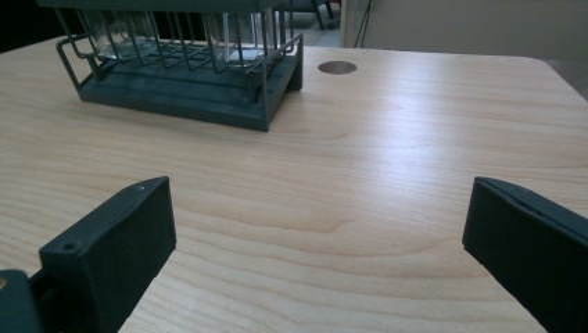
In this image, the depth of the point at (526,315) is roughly 0.13 m.
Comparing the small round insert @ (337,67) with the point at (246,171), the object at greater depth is the small round insert @ (337,67).
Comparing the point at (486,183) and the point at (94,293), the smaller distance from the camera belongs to the point at (94,293).
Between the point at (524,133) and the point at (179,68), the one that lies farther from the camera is the point at (179,68).
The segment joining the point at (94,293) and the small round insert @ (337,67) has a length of 0.37 m.
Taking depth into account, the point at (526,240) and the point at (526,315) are 0.09 m apart.
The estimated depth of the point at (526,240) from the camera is 0.07 m.
